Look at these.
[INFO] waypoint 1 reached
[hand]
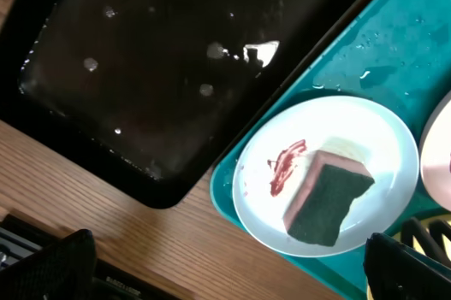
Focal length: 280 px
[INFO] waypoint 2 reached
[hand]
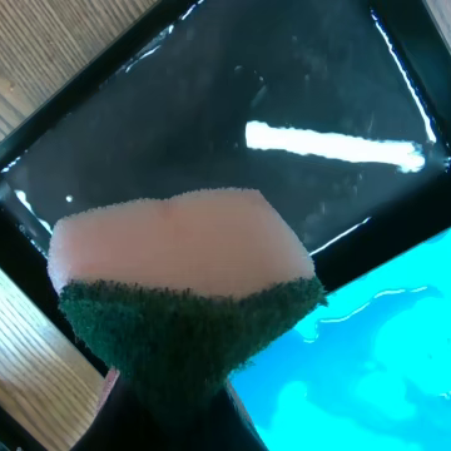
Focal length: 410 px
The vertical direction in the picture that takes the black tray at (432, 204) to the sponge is down.
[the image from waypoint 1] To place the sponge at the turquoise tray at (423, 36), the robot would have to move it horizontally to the right in the image.
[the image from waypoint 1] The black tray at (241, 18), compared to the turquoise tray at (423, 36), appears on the left side in the image.
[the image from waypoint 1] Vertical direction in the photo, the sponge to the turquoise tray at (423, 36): up.
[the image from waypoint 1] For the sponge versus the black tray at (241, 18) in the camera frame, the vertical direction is down.
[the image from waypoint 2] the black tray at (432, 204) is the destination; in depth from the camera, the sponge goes farther
